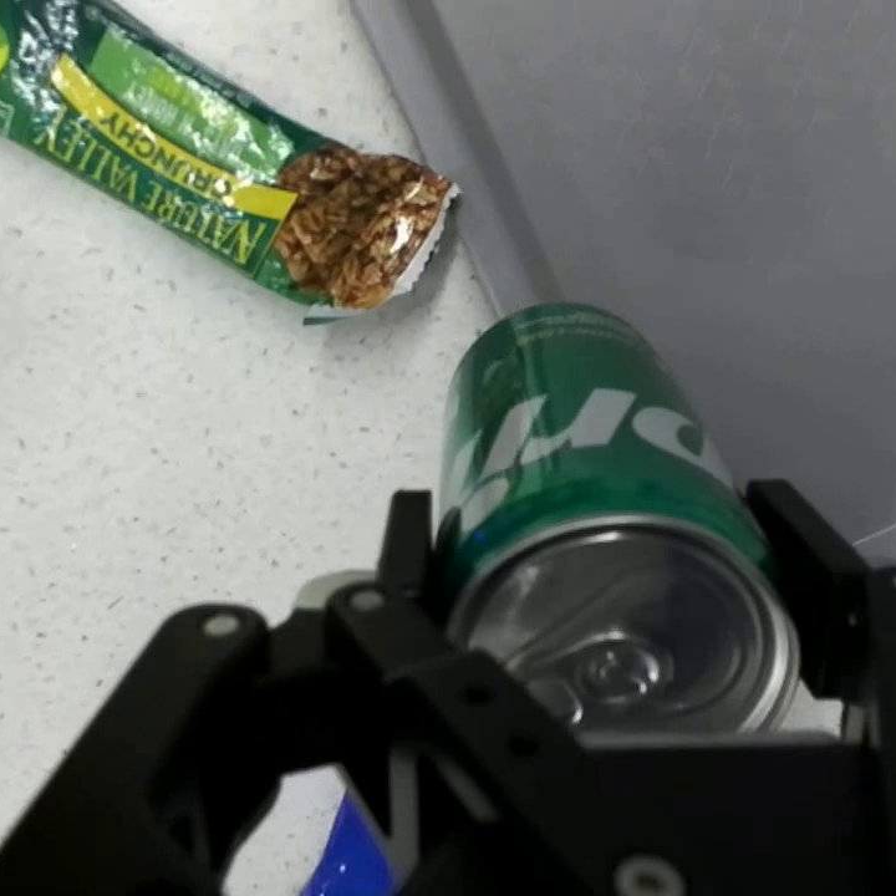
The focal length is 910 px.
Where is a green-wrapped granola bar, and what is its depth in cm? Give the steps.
Location: (311, 213)
Edge pixels: (143, 213), (216, 74)
Apparent span = √((216 − 143)² + (213 − 74)²) = 157 px
Real span ≈ 3.9 cm
Distance = focal length × real span ÷ apparent span = 910 × 3.9 ÷ 157 = 22.6 cm
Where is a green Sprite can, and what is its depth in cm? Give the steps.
Location: (599, 539)
Edge pixels: (439, 533), (745, 510)
Apparent span = √((745 − 439)² + (533 − 510)²) = 307 px
Real span ≈ 4.9 cm
Distance = focal length × real span ÷ apparent span = 910 × 4.9 ÷ 307 = 14.5 cm
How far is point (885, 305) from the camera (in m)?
0.274
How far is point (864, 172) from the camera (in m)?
0.260
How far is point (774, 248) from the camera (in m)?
0.267
